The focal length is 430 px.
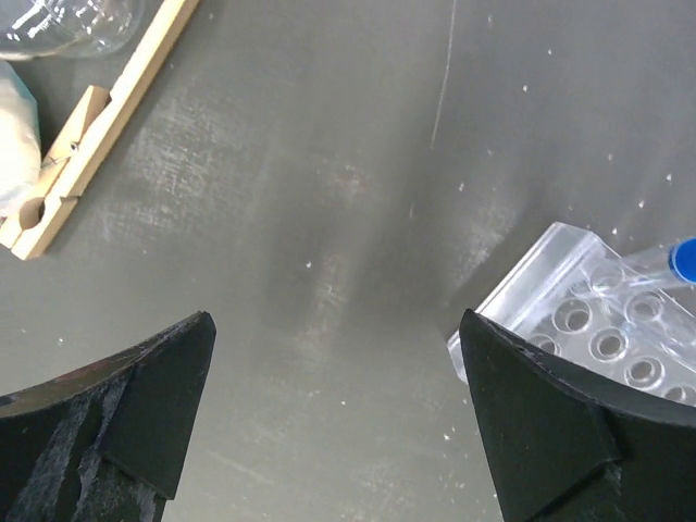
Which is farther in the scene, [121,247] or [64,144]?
[121,247]

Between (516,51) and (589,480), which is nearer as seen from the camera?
(589,480)

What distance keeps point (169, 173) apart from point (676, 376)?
25.8cm

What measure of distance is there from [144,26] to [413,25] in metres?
0.119

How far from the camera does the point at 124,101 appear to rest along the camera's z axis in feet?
0.605

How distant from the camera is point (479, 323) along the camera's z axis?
0.134m

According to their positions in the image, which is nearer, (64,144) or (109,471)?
(109,471)

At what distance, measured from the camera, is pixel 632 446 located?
6.3cm

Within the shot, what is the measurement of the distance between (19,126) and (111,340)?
10.9cm

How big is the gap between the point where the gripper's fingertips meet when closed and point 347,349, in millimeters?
66

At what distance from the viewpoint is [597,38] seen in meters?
0.172

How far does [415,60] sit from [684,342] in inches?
6.95

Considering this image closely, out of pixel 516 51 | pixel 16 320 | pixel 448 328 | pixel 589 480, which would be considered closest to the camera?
pixel 589 480

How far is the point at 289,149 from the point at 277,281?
0.204 feet

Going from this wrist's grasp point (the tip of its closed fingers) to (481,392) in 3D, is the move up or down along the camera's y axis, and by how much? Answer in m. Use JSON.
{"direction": "down", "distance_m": 0.019}

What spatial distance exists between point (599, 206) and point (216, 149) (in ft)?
0.570

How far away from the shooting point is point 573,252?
0.523ft

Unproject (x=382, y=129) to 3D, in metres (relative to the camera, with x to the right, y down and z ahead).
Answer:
(0.015, -0.059, 0.188)

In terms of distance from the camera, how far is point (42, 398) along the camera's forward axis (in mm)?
76

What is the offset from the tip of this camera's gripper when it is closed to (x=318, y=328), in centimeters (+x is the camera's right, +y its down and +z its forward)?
(-1.1, 1.1, 6.1)

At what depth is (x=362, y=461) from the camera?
0.223 metres

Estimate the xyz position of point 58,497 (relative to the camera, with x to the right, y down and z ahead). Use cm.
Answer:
(-4.7, 3.8, 6.9)

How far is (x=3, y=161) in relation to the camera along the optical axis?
0.580 feet

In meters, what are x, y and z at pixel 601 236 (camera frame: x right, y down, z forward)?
(0.113, -0.013, 0.188)

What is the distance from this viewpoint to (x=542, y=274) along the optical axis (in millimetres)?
173

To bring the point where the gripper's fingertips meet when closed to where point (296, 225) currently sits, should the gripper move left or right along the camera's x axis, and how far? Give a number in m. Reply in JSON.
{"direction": "left", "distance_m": 0.020}

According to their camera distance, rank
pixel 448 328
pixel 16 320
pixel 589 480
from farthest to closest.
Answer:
pixel 16 320, pixel 448 328, pixel 589 480
